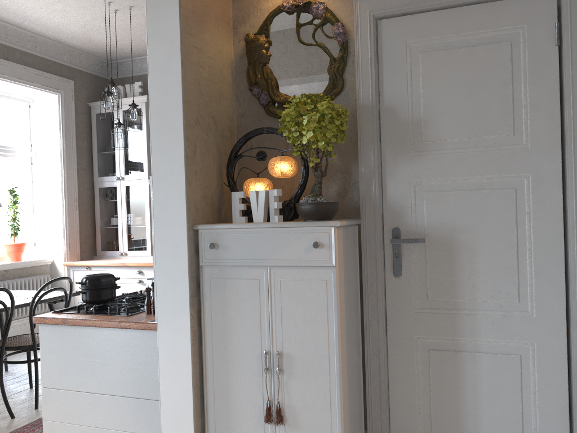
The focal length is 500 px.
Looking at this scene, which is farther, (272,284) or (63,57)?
(63,57)

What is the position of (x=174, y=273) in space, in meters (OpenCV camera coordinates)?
(-0.59, 0.25, 2.17)

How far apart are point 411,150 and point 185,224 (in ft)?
3.45

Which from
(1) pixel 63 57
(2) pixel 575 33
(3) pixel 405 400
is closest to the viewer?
(2) pixel 575 33

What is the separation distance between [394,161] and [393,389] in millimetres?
1044

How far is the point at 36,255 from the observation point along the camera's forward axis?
19.1ft

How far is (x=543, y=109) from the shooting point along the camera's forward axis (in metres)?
2.07

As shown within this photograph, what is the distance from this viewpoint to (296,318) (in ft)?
6.65

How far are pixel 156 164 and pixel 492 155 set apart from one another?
1.46 m

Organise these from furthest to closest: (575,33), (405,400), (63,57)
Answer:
(63,57)
(405,400)
(575,33)

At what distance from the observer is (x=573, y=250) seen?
2.01 meters

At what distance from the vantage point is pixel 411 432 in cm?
227

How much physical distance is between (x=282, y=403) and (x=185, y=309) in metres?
0.57

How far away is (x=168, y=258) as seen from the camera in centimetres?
218

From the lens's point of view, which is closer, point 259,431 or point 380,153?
point 259,431

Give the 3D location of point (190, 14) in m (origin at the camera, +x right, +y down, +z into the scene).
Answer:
(-0.53, -0.89, 2.20)

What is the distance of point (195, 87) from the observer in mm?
2226

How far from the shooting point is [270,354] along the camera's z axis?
6.79 feet

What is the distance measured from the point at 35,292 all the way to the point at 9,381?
29.8 inches

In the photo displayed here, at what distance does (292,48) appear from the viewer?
245 cm

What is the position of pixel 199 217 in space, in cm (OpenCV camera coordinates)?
(-49, 0, 222)

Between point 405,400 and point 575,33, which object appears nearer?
point 575,33

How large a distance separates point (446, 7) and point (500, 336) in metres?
1.45
